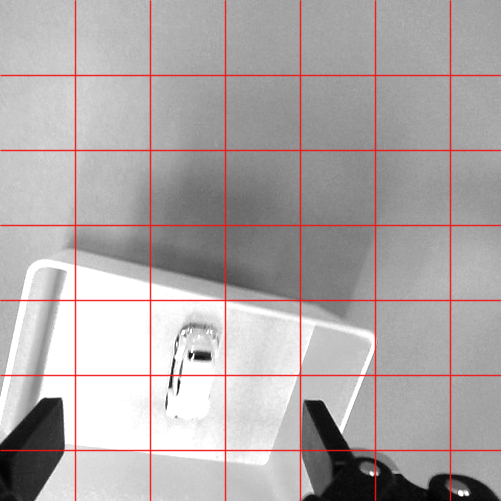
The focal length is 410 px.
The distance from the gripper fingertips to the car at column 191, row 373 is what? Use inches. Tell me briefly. roughly 10.6 inches
